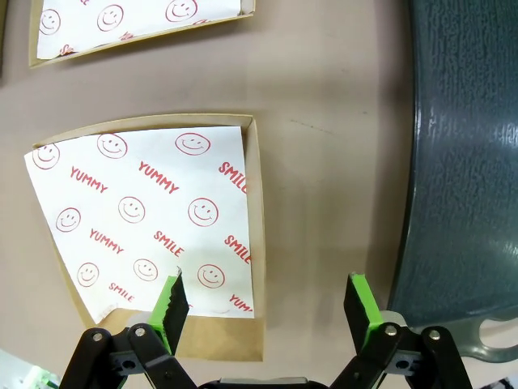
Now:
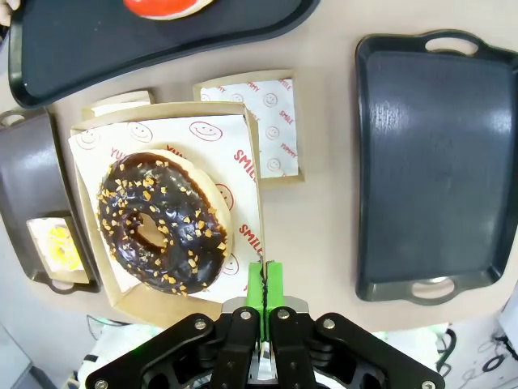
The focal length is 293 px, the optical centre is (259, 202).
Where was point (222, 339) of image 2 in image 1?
on the gripper
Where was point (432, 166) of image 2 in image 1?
out of view
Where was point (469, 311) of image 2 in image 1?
out of view
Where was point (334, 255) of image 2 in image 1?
[329, 261]
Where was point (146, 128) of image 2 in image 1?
moved
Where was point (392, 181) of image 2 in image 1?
[470, 70]
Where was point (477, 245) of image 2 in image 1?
out of view
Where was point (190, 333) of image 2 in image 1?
on the gripper
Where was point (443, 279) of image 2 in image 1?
out of view
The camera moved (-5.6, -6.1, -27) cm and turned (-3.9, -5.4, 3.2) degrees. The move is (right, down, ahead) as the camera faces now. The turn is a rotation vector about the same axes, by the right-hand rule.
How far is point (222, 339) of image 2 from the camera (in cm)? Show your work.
Match in image 1: it moves with the camera, so can't triangulate
Estimated depth ≈ 9.8 cm
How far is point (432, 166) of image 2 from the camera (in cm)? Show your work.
Match in image 1: out of view, so can't triangulate
Estimated depth ≈ 36.1 cm
